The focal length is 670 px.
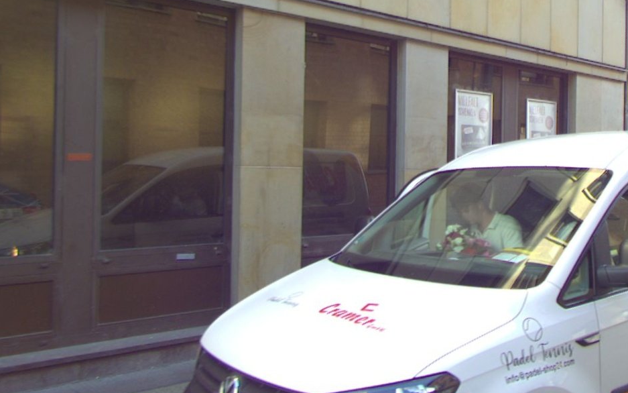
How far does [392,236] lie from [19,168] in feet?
9.00

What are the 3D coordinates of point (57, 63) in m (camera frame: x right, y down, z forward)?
(-1.75, -0.90, 4.94)

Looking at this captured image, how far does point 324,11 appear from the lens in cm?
598

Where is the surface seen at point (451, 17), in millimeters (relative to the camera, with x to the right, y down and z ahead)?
(1472, -1845, 6902)

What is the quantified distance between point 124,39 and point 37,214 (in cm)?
143

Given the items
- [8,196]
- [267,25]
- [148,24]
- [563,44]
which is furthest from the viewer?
[563,44]

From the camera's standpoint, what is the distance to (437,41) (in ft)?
22.4

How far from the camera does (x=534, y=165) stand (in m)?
3.37

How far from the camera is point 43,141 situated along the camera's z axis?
5010mm

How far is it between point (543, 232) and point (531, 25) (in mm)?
4949

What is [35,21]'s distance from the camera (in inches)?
192

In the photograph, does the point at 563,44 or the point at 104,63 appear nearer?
the point at 104,63

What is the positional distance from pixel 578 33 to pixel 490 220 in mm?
5206

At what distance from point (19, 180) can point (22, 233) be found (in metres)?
0.40

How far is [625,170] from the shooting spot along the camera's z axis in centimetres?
302

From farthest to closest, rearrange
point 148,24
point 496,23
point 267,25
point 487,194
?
point 496,23 > point 267,25 > point 148,24 > point 487,194

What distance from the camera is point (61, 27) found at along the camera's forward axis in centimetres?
497

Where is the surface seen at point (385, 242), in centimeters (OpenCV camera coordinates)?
(44, 26, 397)

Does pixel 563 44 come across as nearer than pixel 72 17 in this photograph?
No

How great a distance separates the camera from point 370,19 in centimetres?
631

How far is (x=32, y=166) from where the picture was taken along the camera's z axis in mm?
5161

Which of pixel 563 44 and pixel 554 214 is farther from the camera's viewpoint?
pixel 563 44

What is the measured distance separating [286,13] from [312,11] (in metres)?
0.27
